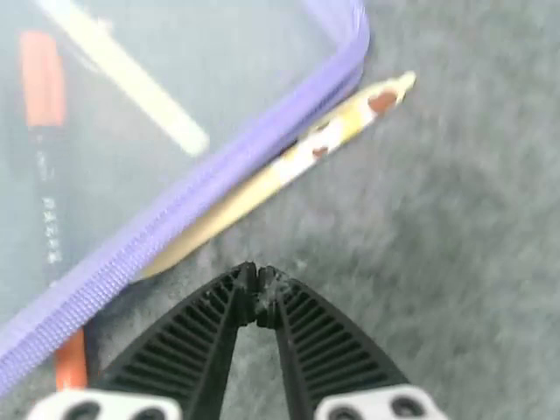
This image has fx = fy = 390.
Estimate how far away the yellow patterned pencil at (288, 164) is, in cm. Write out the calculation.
Real span ≈ 14.9 cm
Edges: (141, 274), (412, 72)
Apparent span = √((412 − 141)² + (274 − 72)²) = 338 px
Depth = focal length × real span / apparent span = 390 × 14.9 / 338 = 17.2 cm
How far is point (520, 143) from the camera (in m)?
0.187
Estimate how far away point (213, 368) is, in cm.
9.2
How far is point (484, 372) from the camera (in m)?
0.161
